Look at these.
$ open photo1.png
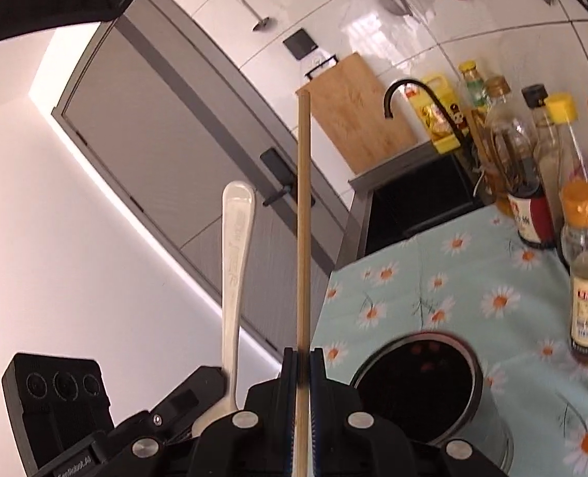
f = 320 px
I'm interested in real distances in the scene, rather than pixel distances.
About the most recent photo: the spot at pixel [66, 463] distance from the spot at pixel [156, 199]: 1.50m
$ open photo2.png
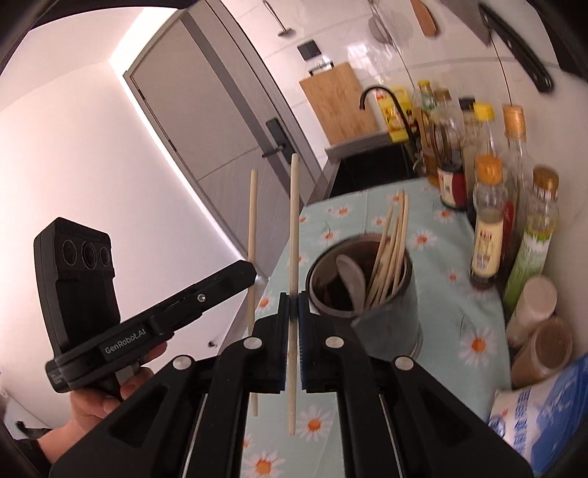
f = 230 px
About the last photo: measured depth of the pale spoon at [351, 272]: 0.24m
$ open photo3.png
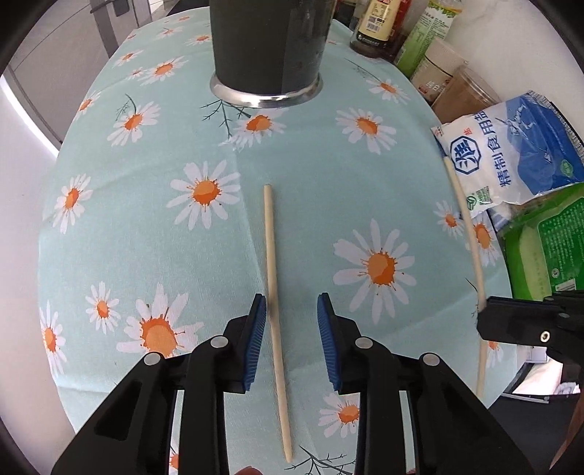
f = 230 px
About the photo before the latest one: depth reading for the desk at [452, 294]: 0.28m
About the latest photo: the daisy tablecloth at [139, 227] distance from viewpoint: 0.14m
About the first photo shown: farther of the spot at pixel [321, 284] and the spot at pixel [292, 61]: the spot at pixel [321, 284]
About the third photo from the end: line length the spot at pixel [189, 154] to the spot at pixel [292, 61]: 0.59m
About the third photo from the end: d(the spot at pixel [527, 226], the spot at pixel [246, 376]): 1.68m
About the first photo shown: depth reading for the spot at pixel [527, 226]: 0.39m
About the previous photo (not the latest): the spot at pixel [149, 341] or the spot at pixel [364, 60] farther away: the spot at pixel [364, 60]
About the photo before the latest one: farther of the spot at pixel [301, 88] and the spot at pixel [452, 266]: the spot at pixel [301, 88]
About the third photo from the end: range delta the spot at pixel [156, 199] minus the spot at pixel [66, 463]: 1.36m
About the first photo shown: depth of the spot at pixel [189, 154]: 1.28m
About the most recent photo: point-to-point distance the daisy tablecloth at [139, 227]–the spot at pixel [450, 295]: 0.25m
